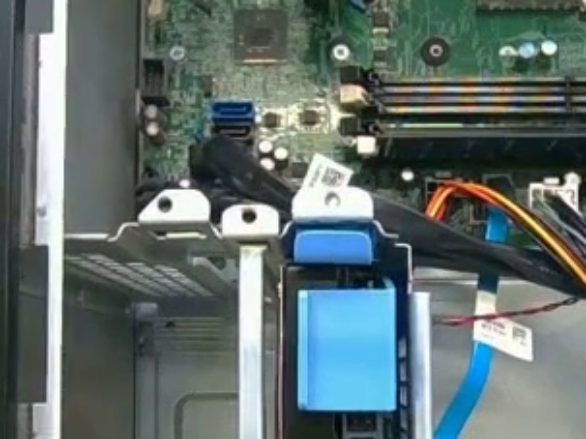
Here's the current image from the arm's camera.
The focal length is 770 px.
Relative to the camera, the disk seen at [345, 430] sits at a depth of 0.165 meters.
The estimated depth of point [528, 105] from the camera is 0.312 meters.
Depth-wise, of point [22, 271] and point [575, 314], the nearer is point [22, 271].
In camera coordinates, point [258, 176] has a depth of 0.257 meters.
The camera's distance to point [461, 99] comes out to 0.314 meters.
The z-distance from the camera to point [304, 51] is 0.327 meters.
